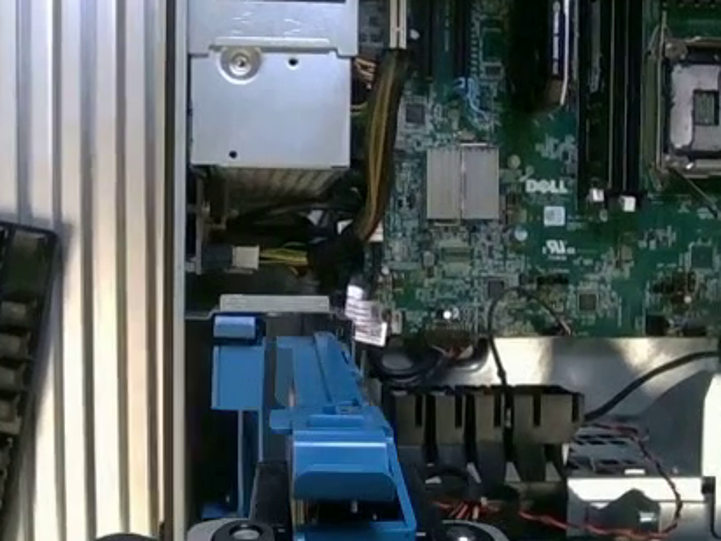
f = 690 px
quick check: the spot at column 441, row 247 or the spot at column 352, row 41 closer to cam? spot at column 352, row 41
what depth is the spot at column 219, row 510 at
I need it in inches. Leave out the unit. 12.3
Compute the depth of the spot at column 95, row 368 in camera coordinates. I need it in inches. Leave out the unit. 16.7
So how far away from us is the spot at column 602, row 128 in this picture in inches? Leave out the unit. 16.8
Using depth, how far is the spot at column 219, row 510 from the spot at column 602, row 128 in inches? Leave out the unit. 12.1
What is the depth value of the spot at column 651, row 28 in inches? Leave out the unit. 17.6
